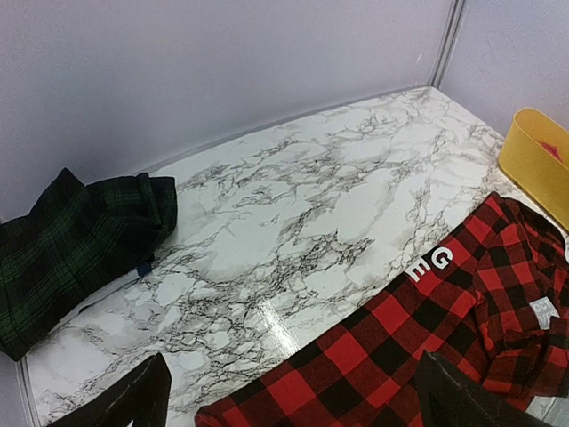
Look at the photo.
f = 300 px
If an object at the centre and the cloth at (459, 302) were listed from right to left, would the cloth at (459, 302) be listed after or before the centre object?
Before.
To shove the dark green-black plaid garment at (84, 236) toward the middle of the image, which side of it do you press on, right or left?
Left.
